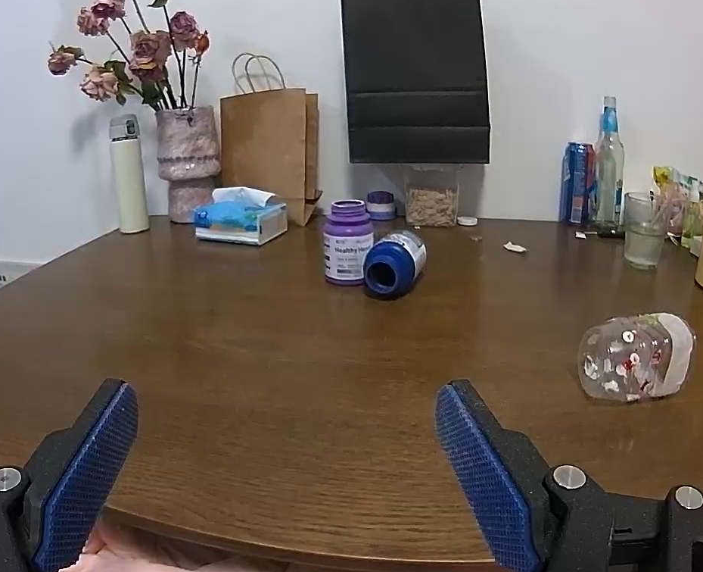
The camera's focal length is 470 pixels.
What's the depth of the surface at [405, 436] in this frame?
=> 0.313 m
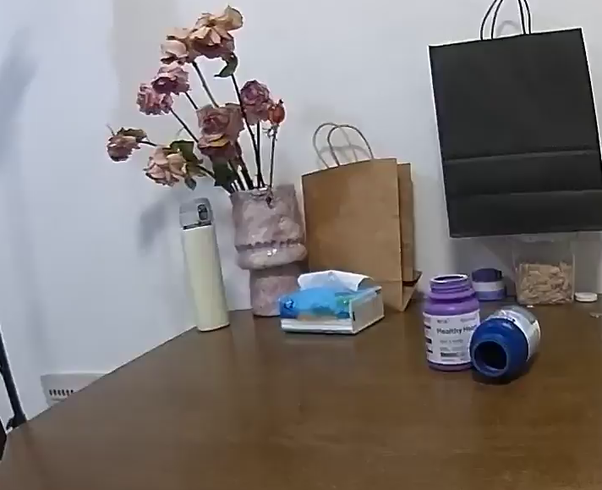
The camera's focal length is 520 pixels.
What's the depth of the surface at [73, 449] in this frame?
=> 0.477 m
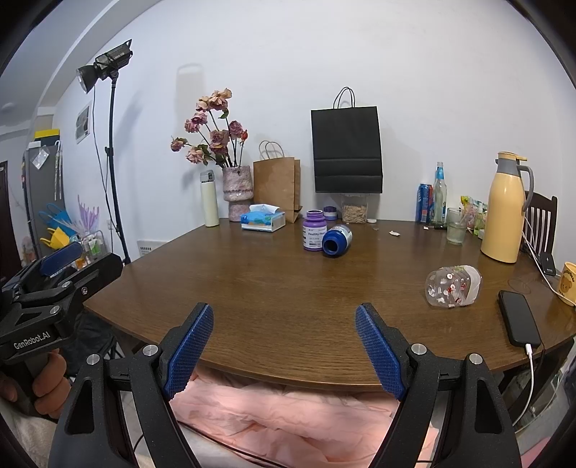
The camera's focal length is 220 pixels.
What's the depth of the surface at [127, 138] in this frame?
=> 1.082 m
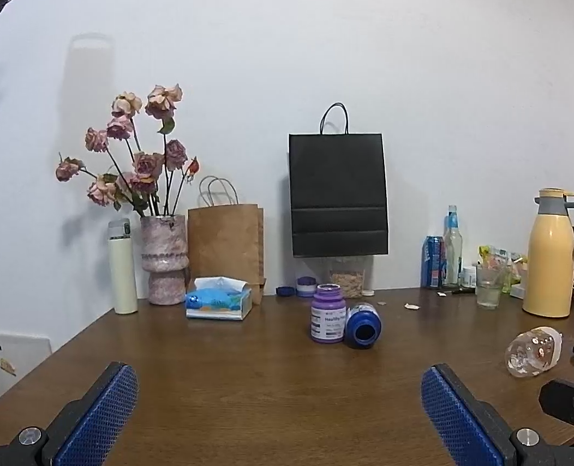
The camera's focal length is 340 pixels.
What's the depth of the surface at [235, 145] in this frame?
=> 0.933 m
